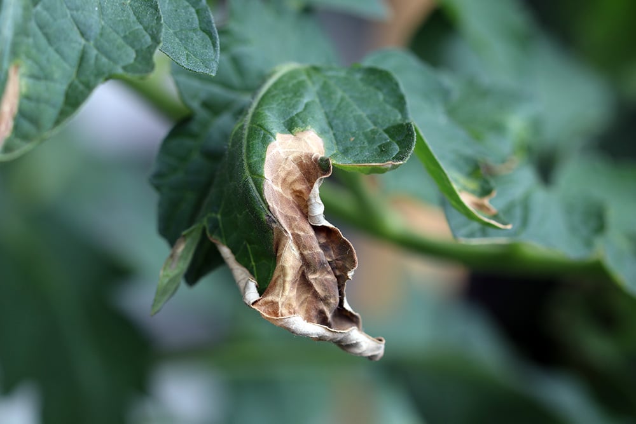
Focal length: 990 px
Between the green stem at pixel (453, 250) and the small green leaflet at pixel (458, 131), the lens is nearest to the small green leaflet.
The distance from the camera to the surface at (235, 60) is 173mm.
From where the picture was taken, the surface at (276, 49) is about 182mm away.
